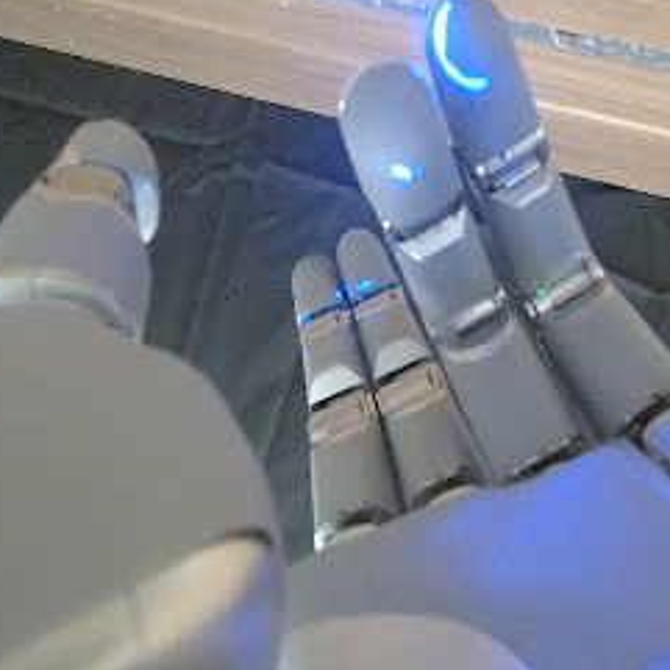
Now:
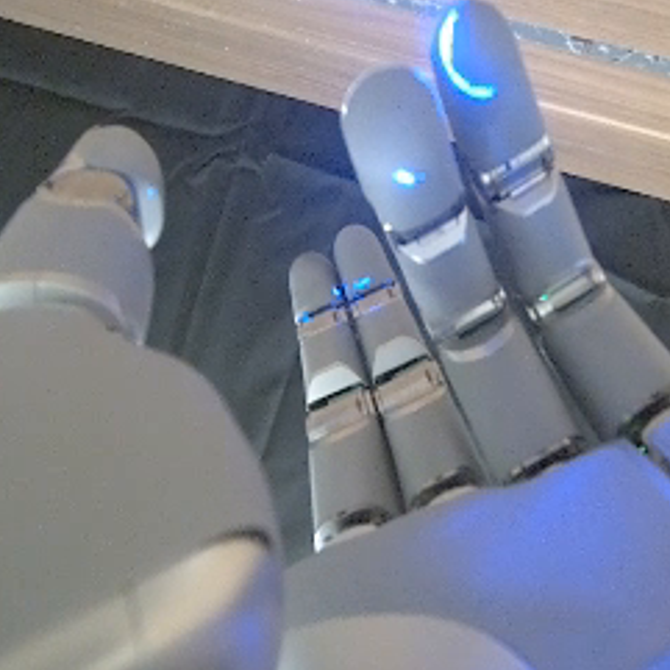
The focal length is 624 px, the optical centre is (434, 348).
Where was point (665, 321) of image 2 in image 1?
[664, 318]
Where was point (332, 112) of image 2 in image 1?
[326, 119]
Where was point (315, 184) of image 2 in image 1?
[311, 191]
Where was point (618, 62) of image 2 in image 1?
[605, 55]
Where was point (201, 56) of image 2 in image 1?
[193, 67]
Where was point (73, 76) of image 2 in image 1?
[68, 91]
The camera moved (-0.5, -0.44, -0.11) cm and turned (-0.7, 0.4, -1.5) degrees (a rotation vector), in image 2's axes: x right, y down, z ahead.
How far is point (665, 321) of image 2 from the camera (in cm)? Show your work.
Match in image 1: (664, 318)
Lens distortion: small
Without the rotation = (664, 318) rotated by (0.7, -0.4, 1.5) degrees = (660, 316)
Shift in x = 660 - 665 = -5 px, too small to triangulate
Depth by eye ≈ 53.3 cm
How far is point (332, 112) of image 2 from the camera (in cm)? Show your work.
Match in image 1: (326, 119)
Lens distortion: small, but non-square pixels can throw off triangulation
Depth by eye ≈ 55.6 cm
